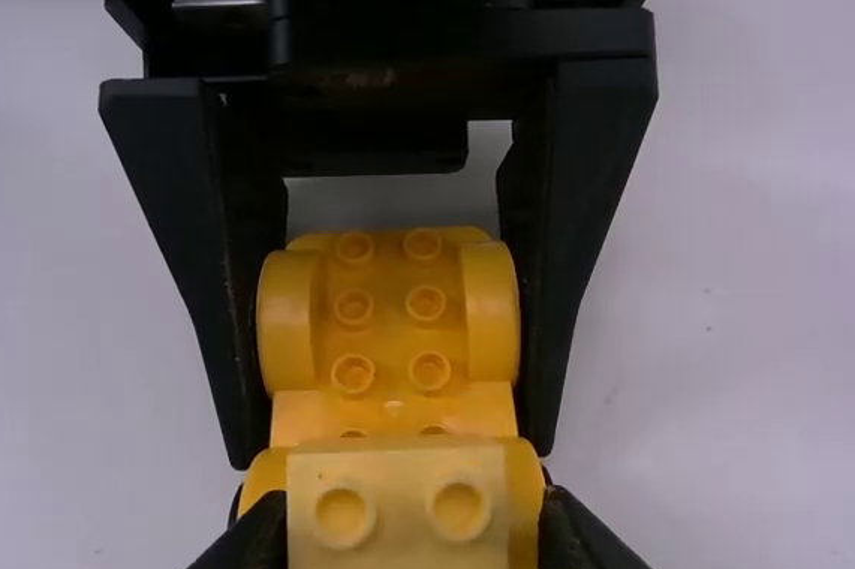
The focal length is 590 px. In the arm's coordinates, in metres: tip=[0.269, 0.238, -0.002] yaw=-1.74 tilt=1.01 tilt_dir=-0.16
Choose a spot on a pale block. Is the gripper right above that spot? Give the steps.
Pale block: at (399, 553)
Going straight down, the gripper lands at: (417, 521)
Error right in the picture ≈ -0.003 m
Error up in the picture ≈ -0.007 m
Picture right, in the arm's axes = (cos(yaw), sin(yaw)) = (cos(-1.74), sin(-1.74)) = (-0.168, -0.986)
Picture up, in the arm's axes = (-sin(yaw), cos(yaw)) = (0.986, -0.168)
Move = error right · picture right + error up · picture up = -0.003 · (-0.168, -0.986) + (-0.007) · (0.986, -0.168) = (-0.006, 0.004) m
Goal = tip + move = (0.269, 0.238) + (-0.006, 0.004) = (0.263, 0.242) m
Distance to move = √((-0.006)² + 0.004²) = 0.007 m
Lined up (within 0.02 m)? 0.007 < 0.02, so yes
